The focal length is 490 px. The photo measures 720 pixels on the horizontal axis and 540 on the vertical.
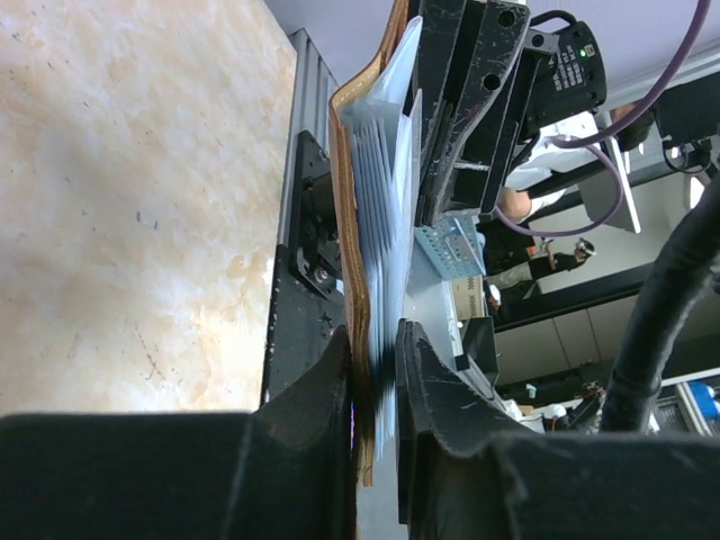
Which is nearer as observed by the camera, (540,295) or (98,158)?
(98,158)

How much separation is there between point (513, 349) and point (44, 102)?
15.763 feet

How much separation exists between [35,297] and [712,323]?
5.059 m

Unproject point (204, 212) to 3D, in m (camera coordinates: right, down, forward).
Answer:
(-0.110, -0.041, 0.348)

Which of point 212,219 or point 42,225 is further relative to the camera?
point 212,219

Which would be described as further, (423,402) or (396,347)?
(396,347)

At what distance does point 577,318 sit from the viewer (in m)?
4.485

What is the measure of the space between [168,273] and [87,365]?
0.079 metres

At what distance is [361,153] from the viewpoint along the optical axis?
0.411 feet

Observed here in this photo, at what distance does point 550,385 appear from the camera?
4.337 metres

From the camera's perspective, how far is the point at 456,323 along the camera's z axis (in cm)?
97.0

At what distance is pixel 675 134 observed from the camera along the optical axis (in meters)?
0.863

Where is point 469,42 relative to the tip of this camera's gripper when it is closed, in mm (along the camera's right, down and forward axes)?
(45, -127, 78)

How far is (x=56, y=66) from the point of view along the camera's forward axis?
0.267 metres

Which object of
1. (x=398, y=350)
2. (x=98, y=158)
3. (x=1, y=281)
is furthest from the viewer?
(x=98, y=158)

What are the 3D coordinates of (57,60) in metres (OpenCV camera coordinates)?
(-0.164, -0.114, 0.269)

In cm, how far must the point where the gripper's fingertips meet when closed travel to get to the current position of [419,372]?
4.7

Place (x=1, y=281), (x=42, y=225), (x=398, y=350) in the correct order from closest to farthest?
(x=398, y=350)
(x=1, y=281)
(x=42, y=225)

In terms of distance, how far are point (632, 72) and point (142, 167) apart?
743mm

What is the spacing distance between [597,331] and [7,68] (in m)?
4.898

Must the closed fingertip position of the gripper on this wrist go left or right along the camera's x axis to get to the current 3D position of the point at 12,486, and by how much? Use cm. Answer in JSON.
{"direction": "left", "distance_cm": 2.9}

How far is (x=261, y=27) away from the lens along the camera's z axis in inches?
21.56

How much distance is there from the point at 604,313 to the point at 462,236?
415.9cm

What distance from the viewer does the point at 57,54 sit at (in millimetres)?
270

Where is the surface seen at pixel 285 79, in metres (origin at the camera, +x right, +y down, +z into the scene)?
(-0.086, -0.221, 0.566)

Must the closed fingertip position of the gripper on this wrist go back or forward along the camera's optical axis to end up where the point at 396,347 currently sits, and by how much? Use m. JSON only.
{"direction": "back", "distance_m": 0.025}

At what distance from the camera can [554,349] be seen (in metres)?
4.580
